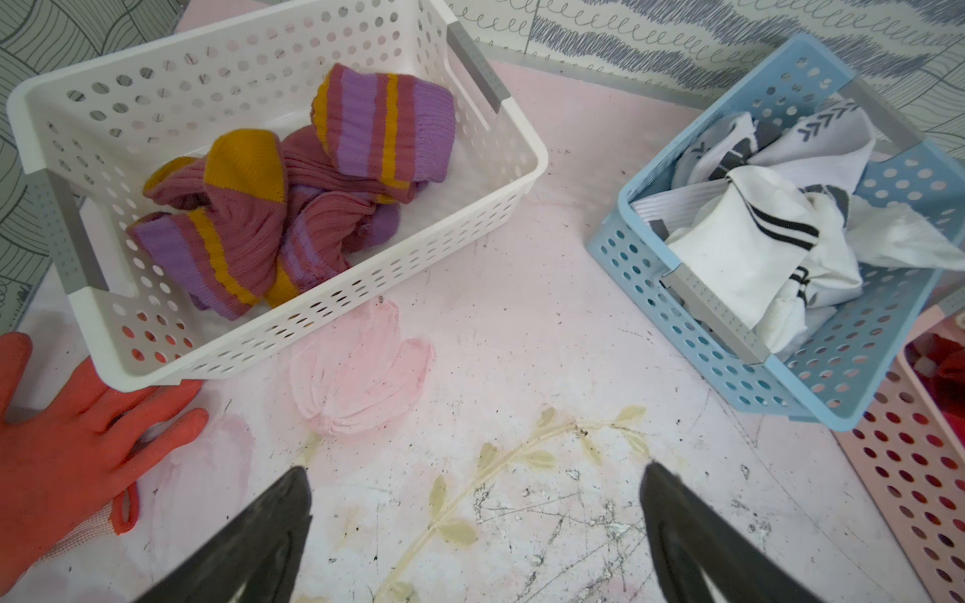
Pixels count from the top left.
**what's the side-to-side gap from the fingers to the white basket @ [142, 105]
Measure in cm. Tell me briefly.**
25.0 centimetres to the left, roughly.

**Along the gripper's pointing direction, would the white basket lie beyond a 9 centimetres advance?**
yes

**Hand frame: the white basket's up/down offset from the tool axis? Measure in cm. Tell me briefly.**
A correction of 9.1 centimetres up.

